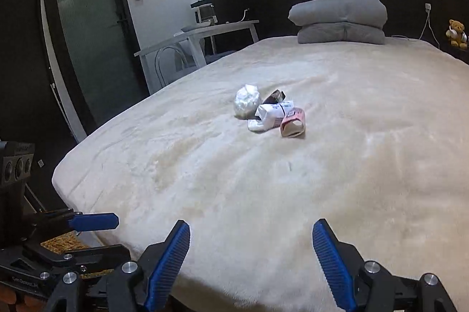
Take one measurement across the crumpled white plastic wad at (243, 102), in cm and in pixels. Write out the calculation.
True size ≈ 5.0 cm
Opposite edges: (233, 102), (260, 102)
Size in pixels = 260 - 233 = 27 px
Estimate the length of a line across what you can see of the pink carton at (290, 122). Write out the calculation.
True size ≈ 3.3 cm
Opposite edges: (281, 122), (305, 122)
Size in pixels = 305 - 281 = 24 px
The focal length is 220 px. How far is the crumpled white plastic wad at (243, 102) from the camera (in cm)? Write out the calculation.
Distance from the camera = focal length * true size / size in pixels = 220 * 5.0 / 27 = 40.7 cm
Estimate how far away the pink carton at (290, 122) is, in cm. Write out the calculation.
Distance from the camera = focal length * true size / size in pixels = 220 * 3.3 / 24 = 30.2 cm
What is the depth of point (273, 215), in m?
0.226
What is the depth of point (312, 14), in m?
1.162
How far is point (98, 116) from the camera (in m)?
1.242
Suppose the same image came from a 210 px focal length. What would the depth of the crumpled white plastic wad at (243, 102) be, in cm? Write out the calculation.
Distance from the camera = focal length * true size / size in pixels = 210 * 5.0 / 27 = 38.9 cm
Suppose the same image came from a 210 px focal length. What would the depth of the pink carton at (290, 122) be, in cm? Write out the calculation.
Distance from the camera = focal length * true size / size in pixels = 210 * 3.3 / 24 = 28.9 cm
